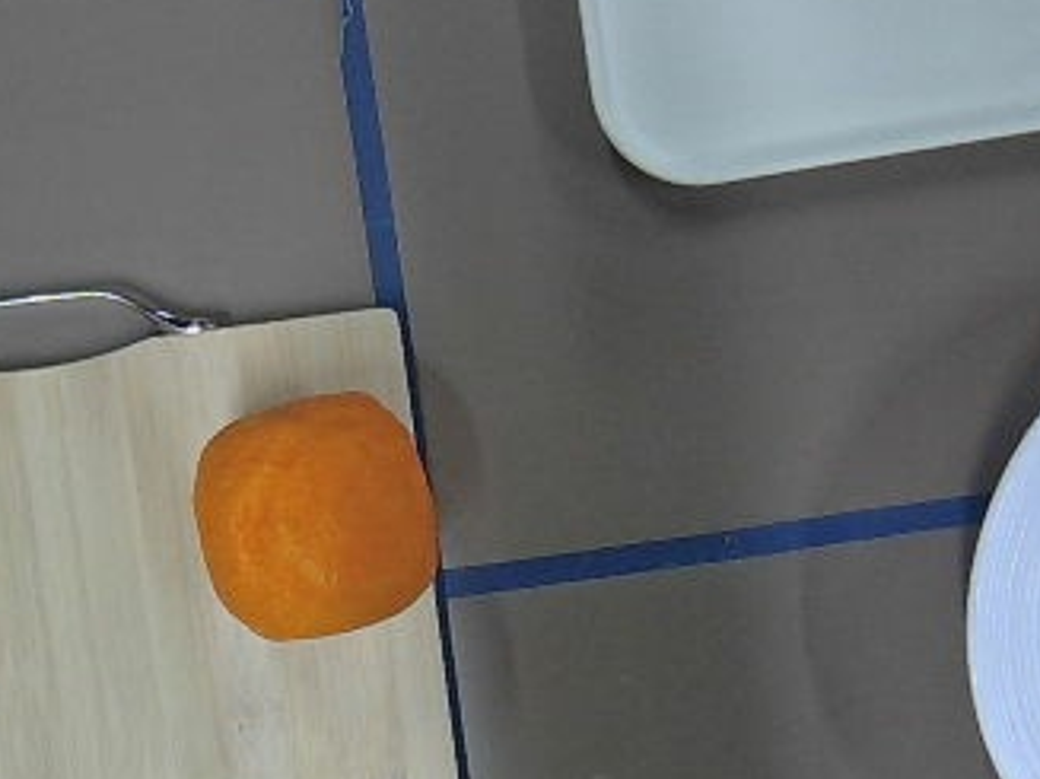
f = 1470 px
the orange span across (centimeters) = 7
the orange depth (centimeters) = 41
